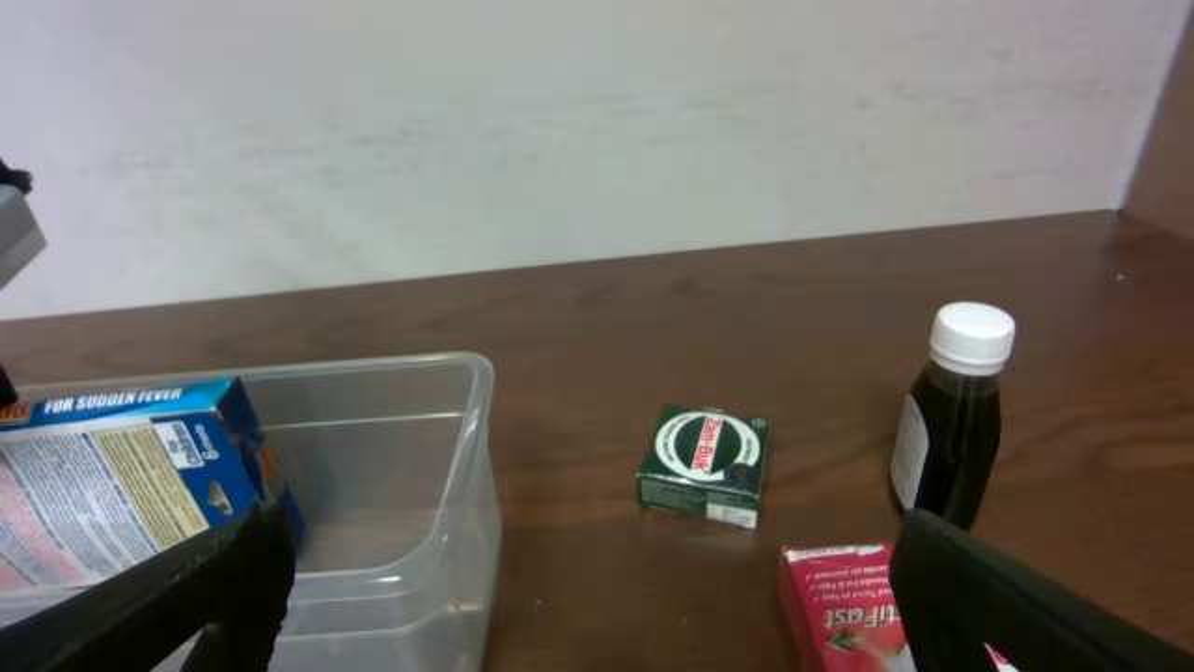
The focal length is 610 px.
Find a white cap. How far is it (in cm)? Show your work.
Position in the image: (972, 338)
Endpoints: (972, 303), (972, 374)
Size in pixels = 374 - 303 = 71 px
Real size ≈ 3.1 cm
Depth = focal length · real size / size in pixels = 610 · 3.1 / 71 = 26.6 cm
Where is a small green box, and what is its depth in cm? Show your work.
Position in the image: (702, 467)
Endpoints: (650, 451), (762, 474)
Size in pixels = √((762 - 650)² + (474 - 451)²) = 114 px
Real size ≈ 5.8 cm
Depth = focal length · real size / size in pixels = 610 · 5.8 / 114 = 31.0 cm
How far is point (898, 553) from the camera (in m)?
0.096
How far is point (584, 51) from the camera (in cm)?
51.4
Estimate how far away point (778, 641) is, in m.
0.254
